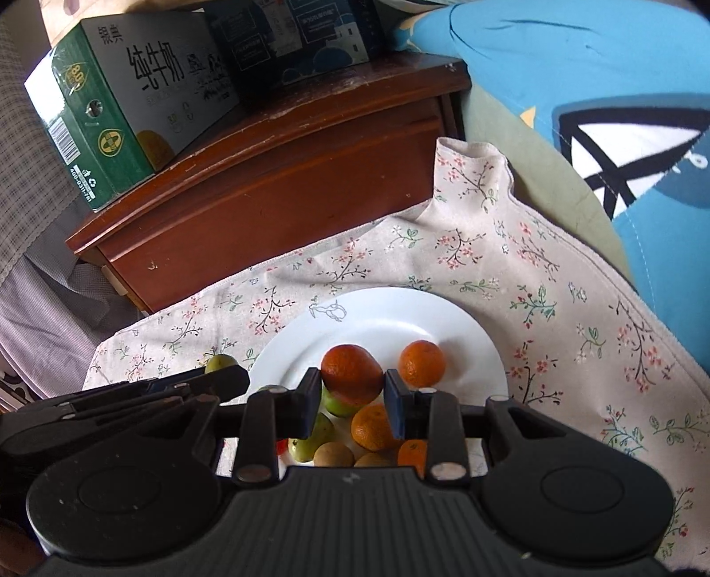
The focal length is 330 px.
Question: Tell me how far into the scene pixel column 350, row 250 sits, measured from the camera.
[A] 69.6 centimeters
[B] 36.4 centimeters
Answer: B

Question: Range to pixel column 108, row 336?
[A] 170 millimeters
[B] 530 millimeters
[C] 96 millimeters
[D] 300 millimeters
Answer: B

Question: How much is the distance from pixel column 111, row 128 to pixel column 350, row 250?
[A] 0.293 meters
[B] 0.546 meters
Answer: A

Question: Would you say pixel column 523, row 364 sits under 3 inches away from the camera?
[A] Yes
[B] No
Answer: B

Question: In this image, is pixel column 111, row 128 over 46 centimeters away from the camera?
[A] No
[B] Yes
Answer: A

